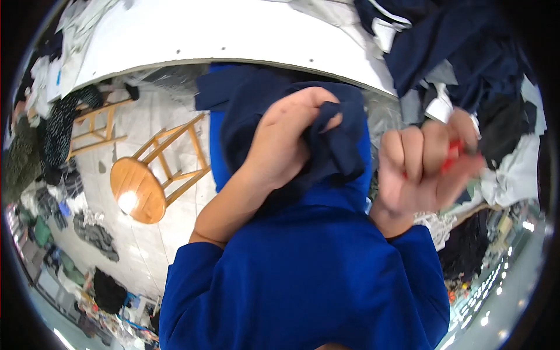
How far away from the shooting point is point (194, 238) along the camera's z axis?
28.5cm

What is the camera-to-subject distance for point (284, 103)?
0.508 feet

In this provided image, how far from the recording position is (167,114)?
3.065 feet

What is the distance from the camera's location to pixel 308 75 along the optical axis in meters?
0.331

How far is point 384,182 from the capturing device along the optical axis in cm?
15.5

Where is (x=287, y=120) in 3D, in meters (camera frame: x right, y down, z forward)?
(0.009, -0.047, 0.149)

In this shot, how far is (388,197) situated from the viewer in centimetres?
15.4

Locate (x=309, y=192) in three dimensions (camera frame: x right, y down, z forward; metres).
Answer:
(0.056, 0.030, 0.309)

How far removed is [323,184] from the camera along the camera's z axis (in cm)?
31.9

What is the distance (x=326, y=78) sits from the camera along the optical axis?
1.100ft

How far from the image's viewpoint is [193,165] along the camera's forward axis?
3.756ft
